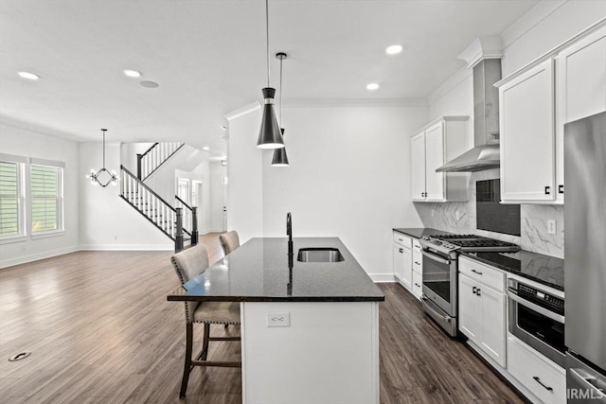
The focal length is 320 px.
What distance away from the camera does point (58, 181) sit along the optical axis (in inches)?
312

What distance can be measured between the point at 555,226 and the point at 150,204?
8805 mm

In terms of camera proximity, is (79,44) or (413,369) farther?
(79,44)

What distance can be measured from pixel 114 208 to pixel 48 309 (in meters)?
5.00

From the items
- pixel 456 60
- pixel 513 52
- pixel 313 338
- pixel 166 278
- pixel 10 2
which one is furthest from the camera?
pixel 166 278

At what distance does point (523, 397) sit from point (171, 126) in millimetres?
6847

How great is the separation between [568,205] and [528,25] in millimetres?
2161

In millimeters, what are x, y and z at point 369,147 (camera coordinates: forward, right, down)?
(5105, 1060, -872)

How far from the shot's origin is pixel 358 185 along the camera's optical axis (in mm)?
5102

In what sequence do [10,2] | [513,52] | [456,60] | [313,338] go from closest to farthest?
[313,338]
[10,2]
[513,52]
[456,60]

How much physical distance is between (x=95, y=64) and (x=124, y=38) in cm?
88

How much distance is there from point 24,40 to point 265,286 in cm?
344

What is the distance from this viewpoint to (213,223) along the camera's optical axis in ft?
44.1

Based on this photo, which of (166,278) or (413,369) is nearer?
(413,369)

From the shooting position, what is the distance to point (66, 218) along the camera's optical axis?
810 cm

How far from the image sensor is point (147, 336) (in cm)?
323

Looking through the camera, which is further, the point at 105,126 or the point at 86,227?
the point at 86,227

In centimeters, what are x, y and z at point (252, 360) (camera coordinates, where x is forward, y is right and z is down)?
(166, -26, 82)

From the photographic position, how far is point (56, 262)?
695 cm

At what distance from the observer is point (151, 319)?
3.68 meters

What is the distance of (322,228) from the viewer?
16.7ft

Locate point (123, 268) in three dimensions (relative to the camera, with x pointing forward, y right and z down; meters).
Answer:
(6.39, -3.57, 1.32)

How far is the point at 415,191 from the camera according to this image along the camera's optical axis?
4.86 m
